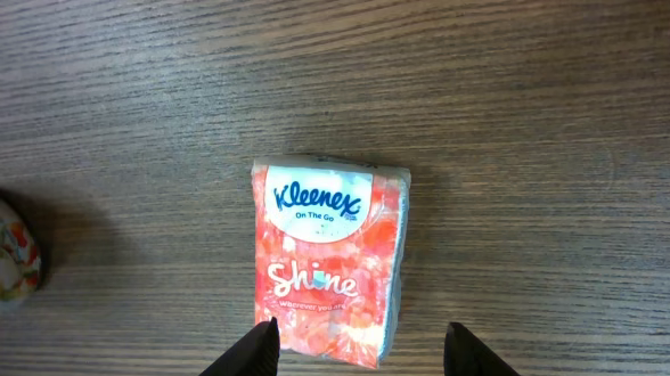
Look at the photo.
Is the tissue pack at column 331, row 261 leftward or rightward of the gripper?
Left for the tissue pack at column 331, row 261.
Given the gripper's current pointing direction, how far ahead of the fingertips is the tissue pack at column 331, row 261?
Approx. 37 millimeters.
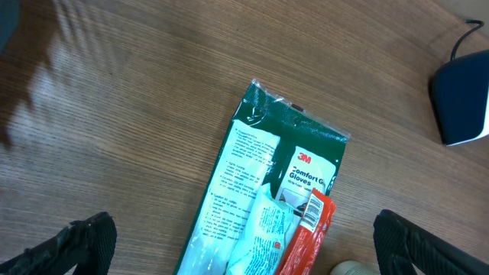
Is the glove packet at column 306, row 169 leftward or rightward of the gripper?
Right for the glove packet at column 306, row 169.
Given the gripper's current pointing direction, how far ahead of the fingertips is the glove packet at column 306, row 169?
Approx. 153 millimeters.
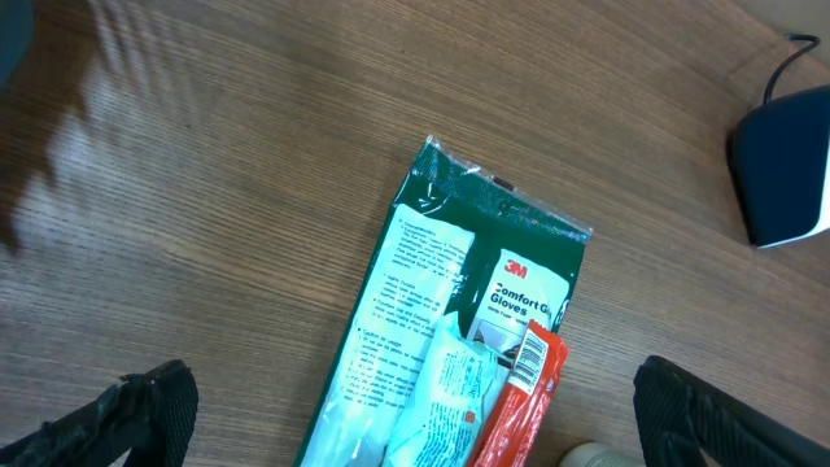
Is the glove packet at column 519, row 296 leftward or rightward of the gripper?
Right for the glove packet at column 519, row 296.
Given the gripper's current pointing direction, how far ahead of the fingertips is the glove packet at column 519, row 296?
Approx. 151 millimeters.
